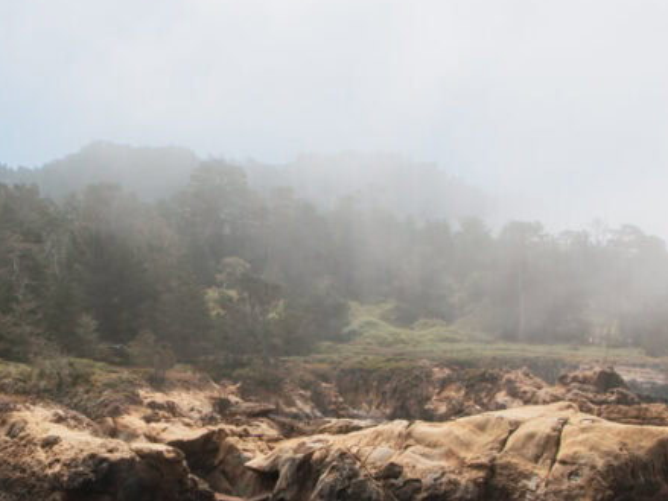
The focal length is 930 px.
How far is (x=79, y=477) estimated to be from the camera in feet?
74.1

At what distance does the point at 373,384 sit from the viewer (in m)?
77.3

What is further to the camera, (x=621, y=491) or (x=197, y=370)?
(x=197, y=370)

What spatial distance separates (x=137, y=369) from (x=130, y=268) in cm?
1547

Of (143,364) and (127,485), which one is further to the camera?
(143,364)

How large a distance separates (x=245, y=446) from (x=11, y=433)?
38.8 ft

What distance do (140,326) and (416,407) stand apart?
2212 centimetres

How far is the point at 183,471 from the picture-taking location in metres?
23.4

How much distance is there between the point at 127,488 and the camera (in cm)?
2244

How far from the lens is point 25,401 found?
1165 inches

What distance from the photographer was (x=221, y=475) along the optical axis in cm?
3458

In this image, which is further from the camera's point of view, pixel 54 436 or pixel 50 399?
pixel 50 399

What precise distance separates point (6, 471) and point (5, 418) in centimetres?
268

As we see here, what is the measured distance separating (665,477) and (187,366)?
43033 mm

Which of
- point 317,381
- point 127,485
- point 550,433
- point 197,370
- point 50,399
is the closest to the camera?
point 127,485

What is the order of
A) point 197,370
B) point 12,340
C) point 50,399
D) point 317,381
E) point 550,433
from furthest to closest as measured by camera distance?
point 317,381 → point 197,370 → point 12,340 → point 50,399 → point 550,433

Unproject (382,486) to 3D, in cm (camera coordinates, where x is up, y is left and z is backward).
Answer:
(-708, -141, -2789)

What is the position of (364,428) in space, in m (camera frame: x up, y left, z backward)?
(-6.31, -1.01, -32.94)

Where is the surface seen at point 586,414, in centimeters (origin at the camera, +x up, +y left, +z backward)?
(-496, -740, -2891)

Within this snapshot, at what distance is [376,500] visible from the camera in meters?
27.7

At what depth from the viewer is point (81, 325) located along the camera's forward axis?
59.0 meters

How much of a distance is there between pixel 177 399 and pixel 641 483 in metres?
25.8

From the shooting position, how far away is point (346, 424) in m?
37.2
